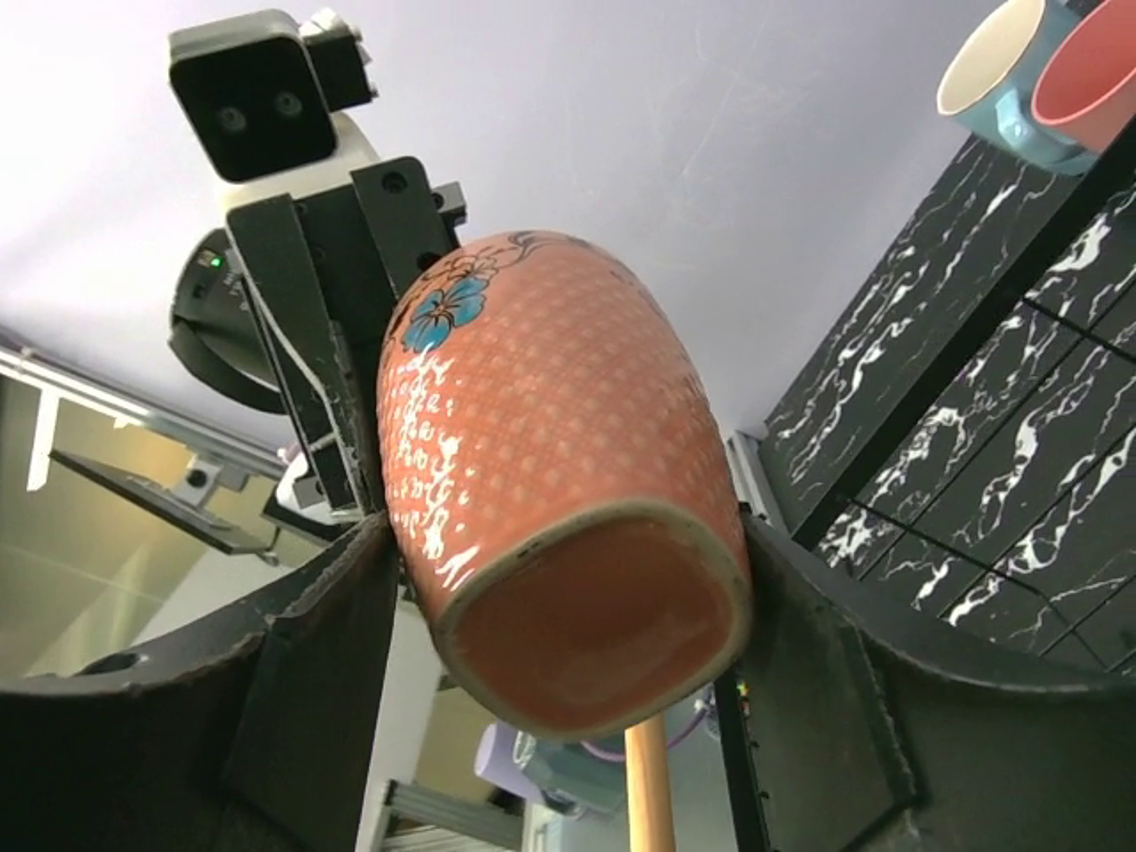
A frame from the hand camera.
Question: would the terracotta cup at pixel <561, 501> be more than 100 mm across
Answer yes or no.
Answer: No.

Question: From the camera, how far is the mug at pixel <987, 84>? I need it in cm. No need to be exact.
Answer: Approximately 46 cm.

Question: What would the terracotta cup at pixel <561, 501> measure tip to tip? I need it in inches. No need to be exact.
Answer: Roughly 4 in at its longest.

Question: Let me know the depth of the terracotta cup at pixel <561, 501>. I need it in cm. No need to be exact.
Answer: It's 11 cm away.

